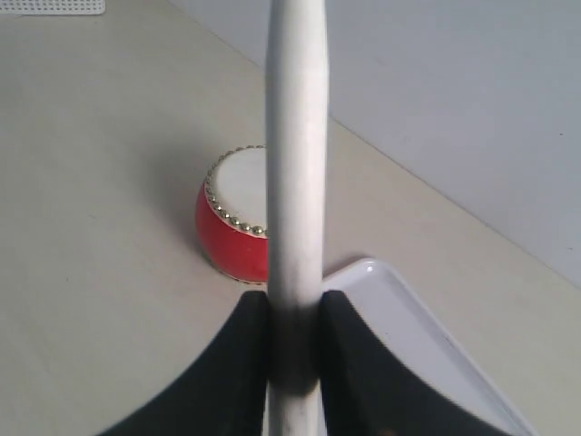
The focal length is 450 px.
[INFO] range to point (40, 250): 48.0 centimeters.
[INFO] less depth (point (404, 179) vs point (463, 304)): Point (463, 304).
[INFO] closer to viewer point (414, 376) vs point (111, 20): Point (414, 376).
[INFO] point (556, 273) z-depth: 58.5 centimeters.
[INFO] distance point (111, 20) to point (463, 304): 70.7 centimeters.
